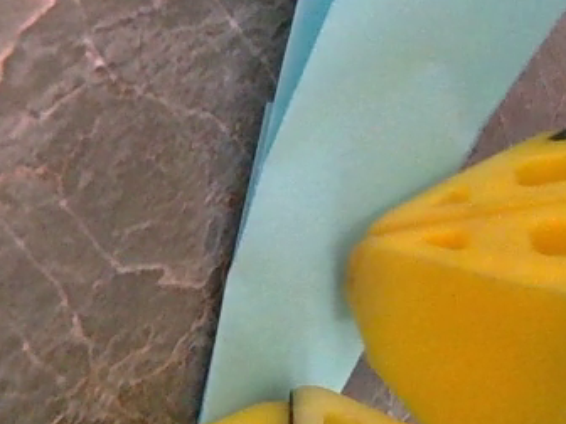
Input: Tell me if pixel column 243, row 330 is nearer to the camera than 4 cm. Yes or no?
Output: No
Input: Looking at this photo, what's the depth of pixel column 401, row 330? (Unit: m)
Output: 0.083 m.
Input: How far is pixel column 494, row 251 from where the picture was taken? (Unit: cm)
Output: Roughly 7.6 cm.
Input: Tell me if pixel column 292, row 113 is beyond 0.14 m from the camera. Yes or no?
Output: No
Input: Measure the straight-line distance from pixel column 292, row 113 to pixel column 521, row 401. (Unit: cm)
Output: Around 4.4 cm.
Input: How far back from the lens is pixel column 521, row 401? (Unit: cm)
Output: I'd say 7.2 cm.
